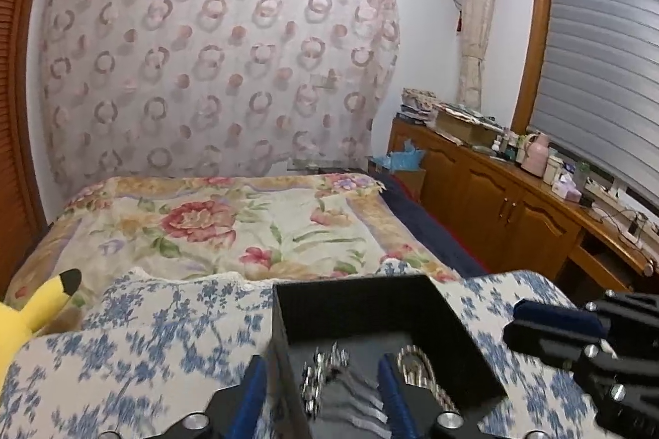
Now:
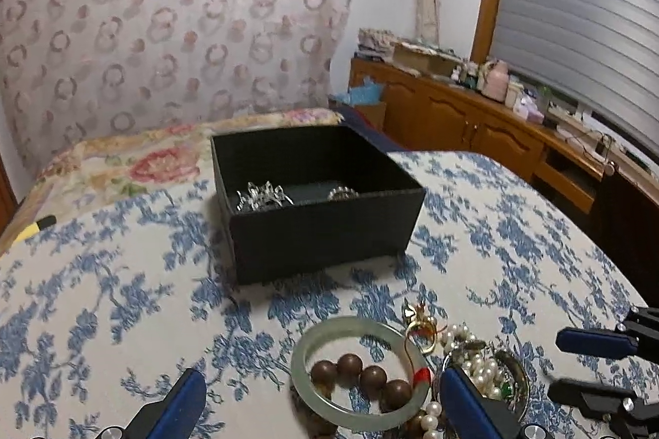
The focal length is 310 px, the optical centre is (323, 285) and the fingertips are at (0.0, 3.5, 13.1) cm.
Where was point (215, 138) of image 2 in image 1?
[277, 283]
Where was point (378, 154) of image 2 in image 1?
[454, 320]
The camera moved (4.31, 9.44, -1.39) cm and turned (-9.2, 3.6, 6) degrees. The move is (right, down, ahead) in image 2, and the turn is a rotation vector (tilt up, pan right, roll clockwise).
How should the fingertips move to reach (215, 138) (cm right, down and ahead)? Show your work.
Match in image 1: (277, 283)
Lens distortion: too large to triangulate
Depth ~ 22.6 cm
Right of the camera ~ -9.0 cm
Down from the camera ~ -12.2 cm
From the fingertips = (right, down, depth) - fingertips = (-9.0, -12.2, 22.6) - (0.0, 3.5, 13.1) = (-9.0, -15.7, 9.5) cm
If I closed now, would that point be between the fingertips? no
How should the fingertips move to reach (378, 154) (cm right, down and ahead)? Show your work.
Match in image 1: (454, 320)
Lens distortion: too large to triangulate
Depth ~ 23.2 cm
Right of the camera ~ 4.4 cm
Down from the camera ~ -10.5 cm
From the fingertips = (right, down, depth) - fingertips = (4.4, -10.5, 23.2) - (0.0, 3.5, 13.1) = (4.4, -14.0, 10.1) cm
If I closed now, would that point be between the fingertips? no
